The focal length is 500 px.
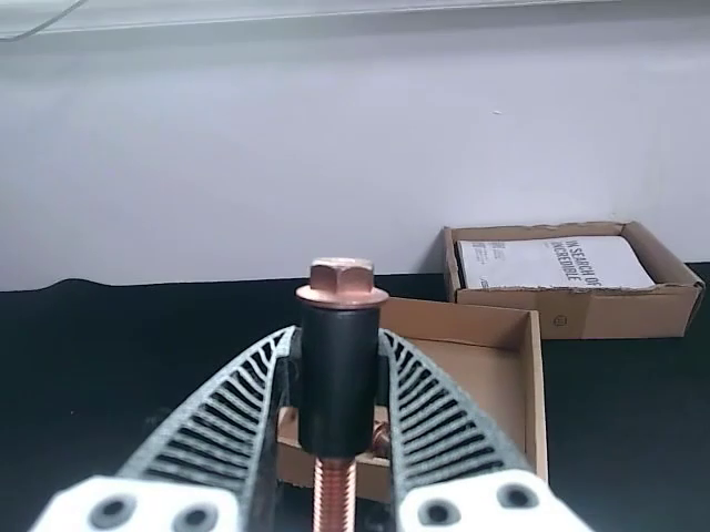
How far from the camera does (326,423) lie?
0.408ft

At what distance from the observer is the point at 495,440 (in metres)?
0.091

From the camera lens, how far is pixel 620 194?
467mm

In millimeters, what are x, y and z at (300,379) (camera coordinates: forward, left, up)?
(127, 17, -29)

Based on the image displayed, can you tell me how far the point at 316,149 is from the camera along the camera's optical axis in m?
0.456

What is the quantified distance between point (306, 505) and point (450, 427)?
0.236 m

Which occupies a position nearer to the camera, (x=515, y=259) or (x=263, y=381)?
(x=263, y=381)

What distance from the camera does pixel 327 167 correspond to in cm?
46.5

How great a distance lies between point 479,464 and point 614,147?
1.418 ft

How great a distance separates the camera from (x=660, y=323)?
0.391m

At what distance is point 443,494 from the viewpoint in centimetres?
7.7

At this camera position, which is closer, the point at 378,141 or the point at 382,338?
the point at 382,338

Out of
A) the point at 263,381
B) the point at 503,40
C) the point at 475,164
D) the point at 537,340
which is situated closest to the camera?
the point at 263,381

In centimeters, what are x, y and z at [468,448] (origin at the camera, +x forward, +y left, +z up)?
(8.9, -1.8, -3.2)

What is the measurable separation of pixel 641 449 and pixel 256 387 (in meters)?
0.297

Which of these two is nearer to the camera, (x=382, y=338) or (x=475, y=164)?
(x=382, y=338)

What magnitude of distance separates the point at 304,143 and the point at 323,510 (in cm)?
37.1

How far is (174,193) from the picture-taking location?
0.484 metres

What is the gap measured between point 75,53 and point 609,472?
508mm

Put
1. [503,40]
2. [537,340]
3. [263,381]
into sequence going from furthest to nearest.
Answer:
[503,40] > [537,340] > [263,381]

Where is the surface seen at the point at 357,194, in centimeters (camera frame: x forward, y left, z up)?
(47.7, 0.8, 6.9)

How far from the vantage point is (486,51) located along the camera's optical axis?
40.7cm

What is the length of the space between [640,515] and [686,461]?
5.4cm
